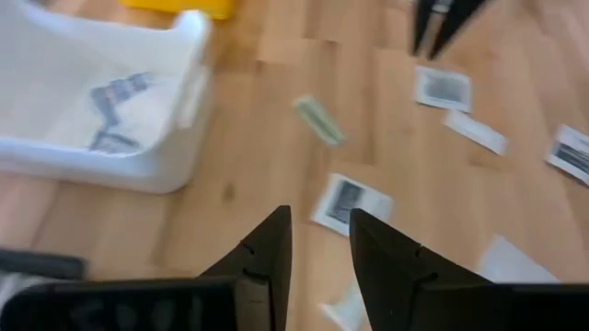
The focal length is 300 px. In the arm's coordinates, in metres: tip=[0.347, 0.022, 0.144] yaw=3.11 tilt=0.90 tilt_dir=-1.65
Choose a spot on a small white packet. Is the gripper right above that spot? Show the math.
Small white packet: pixel (443, 86)
Spot straight below the gripper: (301, 286)
Offset right in the image ≈ 0.155 m
Offset up in the image ≈ 0.201 m
Image right, in the arm's axes = (cos(yaw), sin(yaw)) = (cos(3.11), sin(3.11)) = (-1.000, 0.032)
Image up, in the arm's axes = (-sin(yaw), cos(yaw)) = (-0.032, -1.000)
Move = offset right × image right + offset up × image up = 0.155 × (-1.000, 0.032) + 0.201 × (-0.032, -1.000) = (-0.161, -0.196) m
New position = tip + move = (0.347, 0.022) + (-0.161, -0.196) = (0.186, -0.174) m
Distance to move = √((-0.161)² + (-0.196)²) = 0.254 m
Lined up (within 0.02 m)? 0.254 ≥ 0.02, so no
